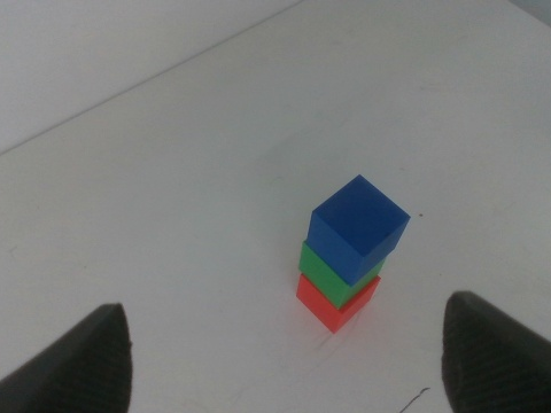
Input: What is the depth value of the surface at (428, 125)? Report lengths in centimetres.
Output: 61.9 cm
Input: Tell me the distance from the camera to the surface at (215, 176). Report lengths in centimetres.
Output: 58.5 cm
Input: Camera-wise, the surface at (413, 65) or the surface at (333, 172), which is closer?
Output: The surface at (333, 172)
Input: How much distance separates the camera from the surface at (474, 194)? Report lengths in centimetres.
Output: 56.2 cm
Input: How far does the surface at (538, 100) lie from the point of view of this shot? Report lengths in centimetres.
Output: 63.7 cm
